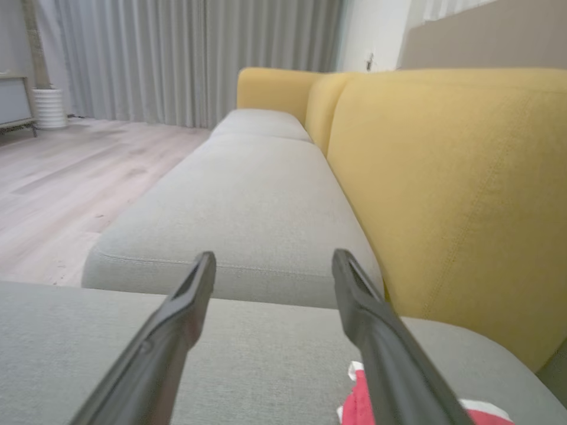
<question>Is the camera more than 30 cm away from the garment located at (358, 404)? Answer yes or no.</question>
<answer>no</answer>
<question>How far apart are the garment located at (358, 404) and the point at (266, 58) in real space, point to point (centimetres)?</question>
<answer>The distance is about 356.6 cm.</answer>
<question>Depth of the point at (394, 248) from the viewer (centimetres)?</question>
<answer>Close to 57.5 cm.</answer>
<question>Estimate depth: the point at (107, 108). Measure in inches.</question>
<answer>Roughly 134.2 in from the viewpoint.</answer>
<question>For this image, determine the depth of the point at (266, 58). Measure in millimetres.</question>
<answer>The camera is 3271 mm from the point at (266, 58).</answer>
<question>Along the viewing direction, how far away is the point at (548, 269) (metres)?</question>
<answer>Looks like 0.431 m.</answer>
